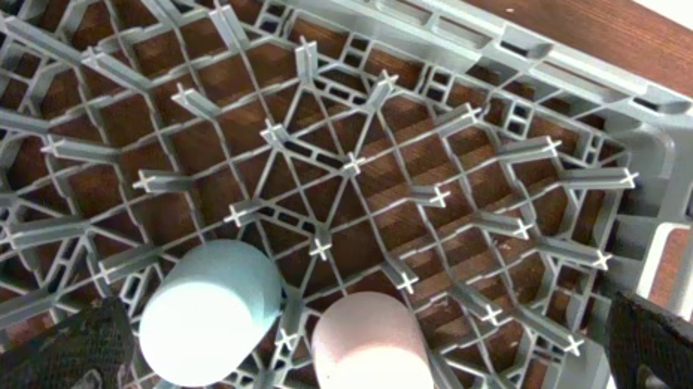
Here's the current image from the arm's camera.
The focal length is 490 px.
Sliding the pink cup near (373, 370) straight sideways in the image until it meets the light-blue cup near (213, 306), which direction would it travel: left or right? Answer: Left.
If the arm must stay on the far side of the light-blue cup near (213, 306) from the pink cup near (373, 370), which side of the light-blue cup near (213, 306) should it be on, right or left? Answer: Left.
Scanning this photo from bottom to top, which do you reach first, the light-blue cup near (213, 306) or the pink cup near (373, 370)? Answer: The pink cup.
